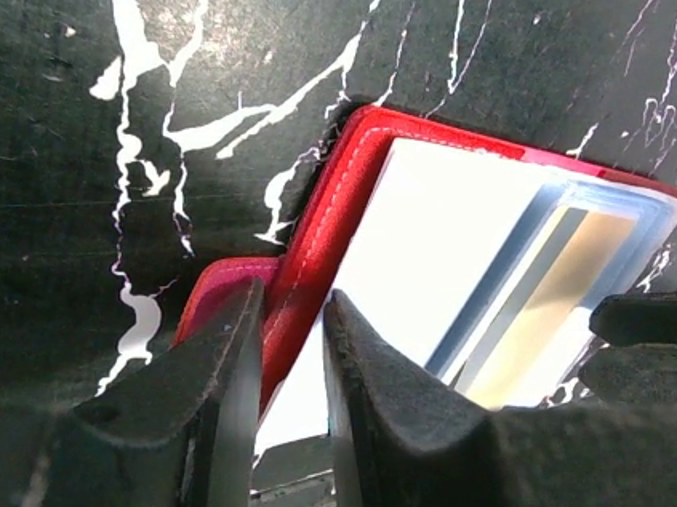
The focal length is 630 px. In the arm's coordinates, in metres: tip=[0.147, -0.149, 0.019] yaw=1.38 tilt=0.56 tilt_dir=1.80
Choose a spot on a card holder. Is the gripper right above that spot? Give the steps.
Card holder: at (335, 187)
Where the gripper would land: (289, 292)
Gap right in the image ≈ 0.012 m
Gap up in the image ≈ 0.026 m
Image right, in the arm's axes = (cos(yaw), sin(yaw)) = (cos(1.38), sin(1.38)) = (0.190, 0.982)
Image up, in the arm's axes = (-sin(yaw), cos(yaw)) = (-0.982, 0.190)
Move = gap right × image right + gap up × image up = 0.012 × (0.190, 0.982) + 0.026 × (-0.982, 0.190) = (-0.023, 0.017) m
Goal = tip + move = (0.147, -0.149) + (-0.023, 0.017) = (0.124, -0.132) m
Distance to move = √((-0.023)² + 0.017²) = 0.029 m
Lined up (within 0.02 m)? 0.029 ≥ 0.02, so no
